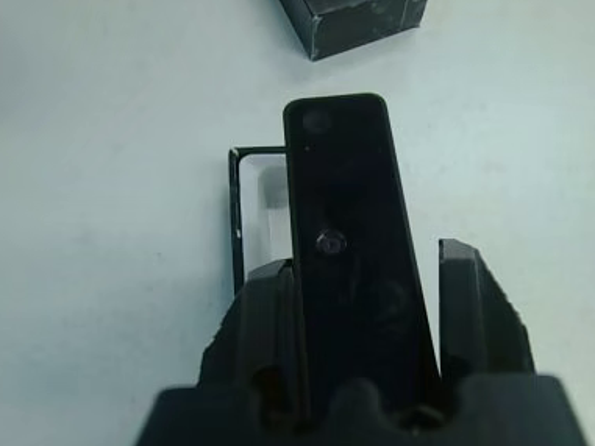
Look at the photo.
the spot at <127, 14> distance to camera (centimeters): 21.8
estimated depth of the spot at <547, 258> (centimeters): 18.1
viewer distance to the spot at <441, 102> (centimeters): 20.5
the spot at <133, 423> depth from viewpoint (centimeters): 16.5
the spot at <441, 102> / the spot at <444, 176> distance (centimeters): 3.6
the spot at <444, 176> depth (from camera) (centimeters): 19.4
